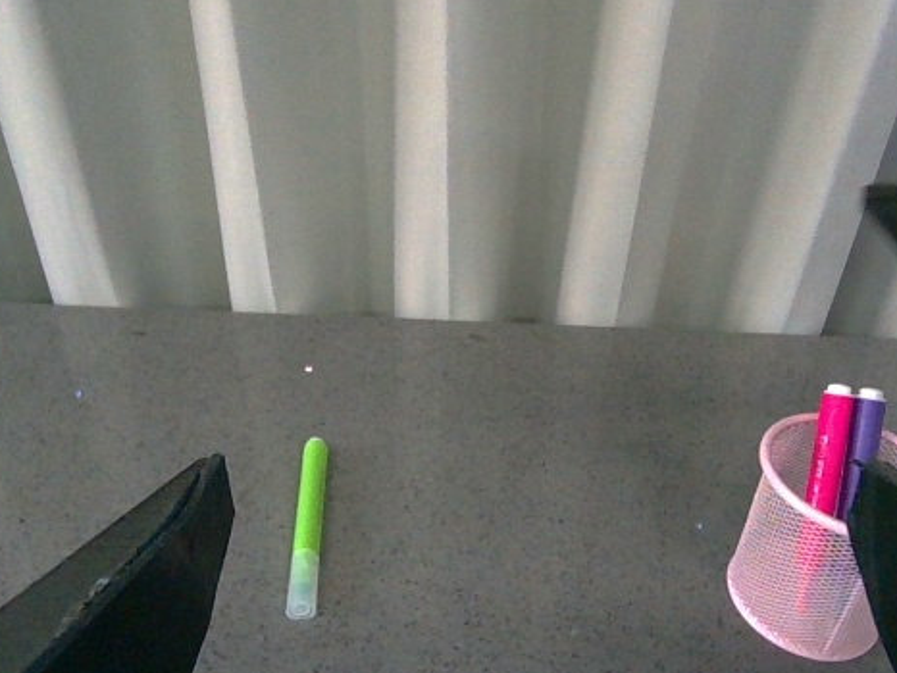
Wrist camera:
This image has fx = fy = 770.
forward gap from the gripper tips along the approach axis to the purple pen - 21 cm.
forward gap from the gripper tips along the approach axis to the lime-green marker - 25 cm.
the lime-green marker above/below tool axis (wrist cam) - Down 26 cm.
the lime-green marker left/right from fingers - Left 10 cm.
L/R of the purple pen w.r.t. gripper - Right.
